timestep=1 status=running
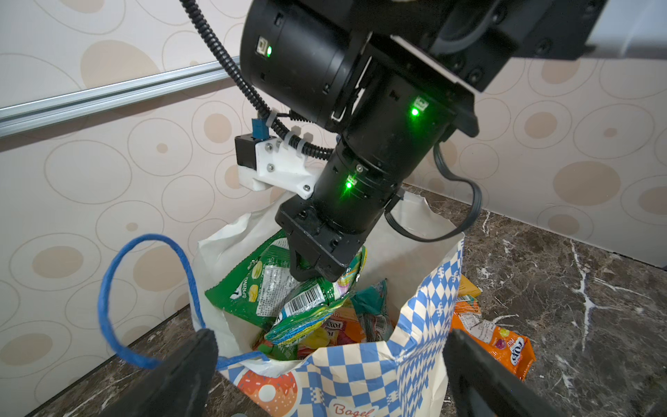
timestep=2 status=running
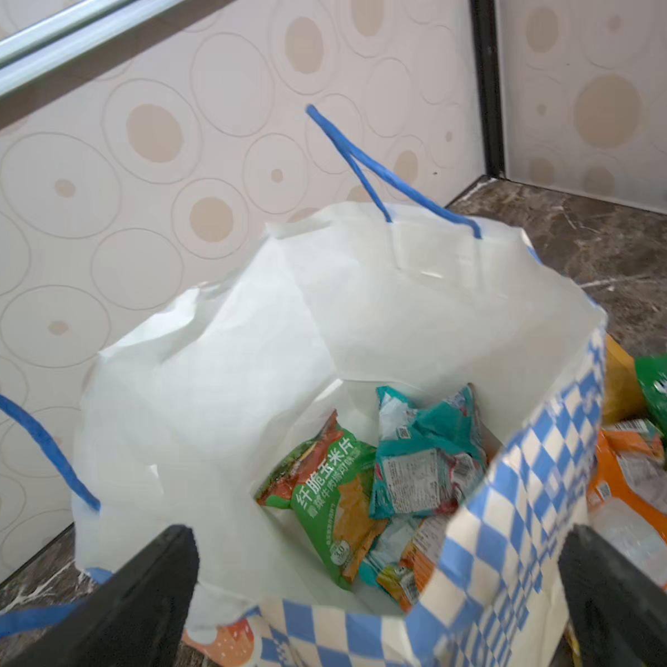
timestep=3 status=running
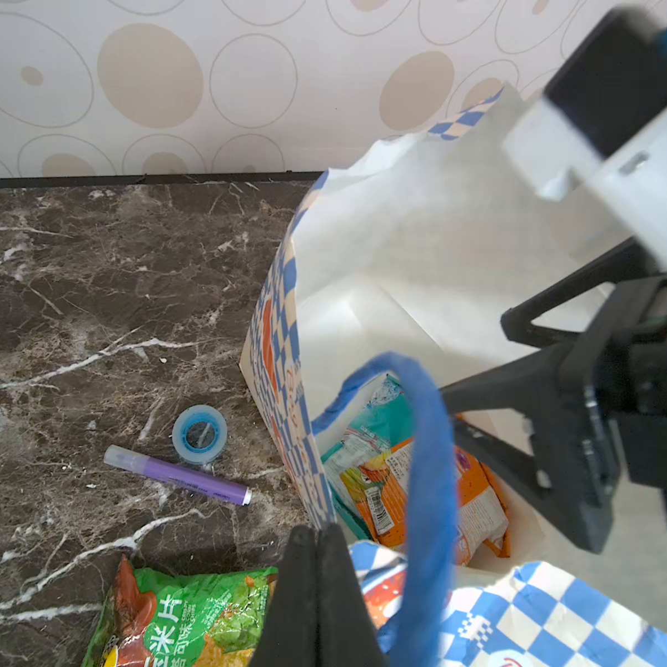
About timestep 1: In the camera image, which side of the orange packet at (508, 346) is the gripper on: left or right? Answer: left
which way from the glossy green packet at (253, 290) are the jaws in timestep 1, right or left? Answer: right
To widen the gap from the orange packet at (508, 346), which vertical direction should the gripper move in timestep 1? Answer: up
